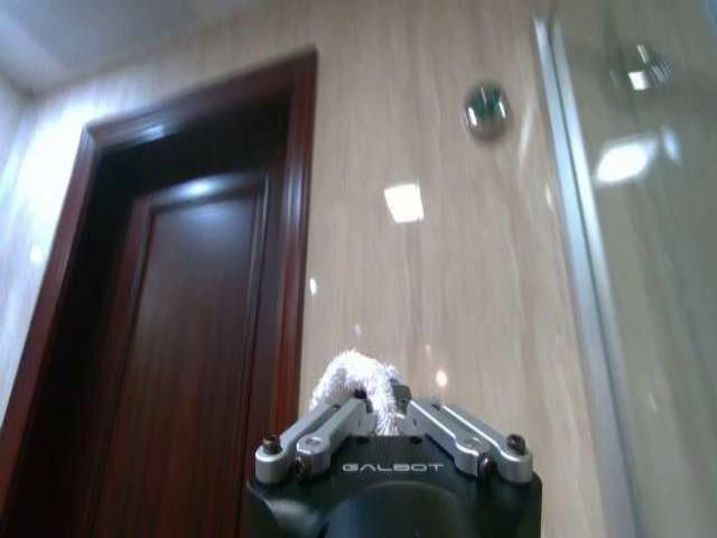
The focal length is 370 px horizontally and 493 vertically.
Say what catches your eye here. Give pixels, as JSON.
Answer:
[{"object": "towel", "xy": [355, 379]}]

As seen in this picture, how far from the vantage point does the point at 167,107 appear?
1.099 m

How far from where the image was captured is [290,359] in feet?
2.447

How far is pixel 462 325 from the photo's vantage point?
675 millimetres

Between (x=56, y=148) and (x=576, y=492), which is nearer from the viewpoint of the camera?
(x=576, y=492)

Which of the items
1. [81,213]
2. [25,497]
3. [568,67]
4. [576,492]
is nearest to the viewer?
[576,492]

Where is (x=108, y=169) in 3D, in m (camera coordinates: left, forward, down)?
(0.809, 1.153, -0.259)

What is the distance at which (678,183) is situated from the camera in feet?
1.956

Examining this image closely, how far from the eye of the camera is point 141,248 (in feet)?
3.730

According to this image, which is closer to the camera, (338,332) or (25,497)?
(338,332)

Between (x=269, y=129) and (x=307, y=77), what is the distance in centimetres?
15.2

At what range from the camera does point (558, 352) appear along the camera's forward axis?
605mm

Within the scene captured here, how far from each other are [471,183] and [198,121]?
0.752 meters

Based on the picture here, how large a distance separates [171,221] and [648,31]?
1.220 metres

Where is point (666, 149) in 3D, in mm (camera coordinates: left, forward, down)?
(-516, 616, -164)

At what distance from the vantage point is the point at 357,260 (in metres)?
0.788

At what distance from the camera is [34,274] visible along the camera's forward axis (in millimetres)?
1123

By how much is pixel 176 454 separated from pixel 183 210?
0.546 meters
